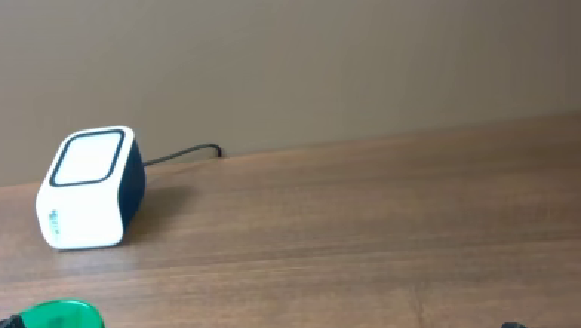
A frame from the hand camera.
From the look of it, the point at (512, 254) is 39.0cm from the camera.
The depth of the point at (183, 40) is 57.9cm.
Of the point at (264, 88) and the point at (86, 260), the more remote from the camera is the point at (264, 88).
The estimated depth of the point at (577, 235) from the camera is 40.1cm.
Along the optical axis, the point at (140, 89) lies beyond the point at (285, 199) by 8.6cm.
From the point at (183, 40) to the point at (264, 88) it is 11.5cm.
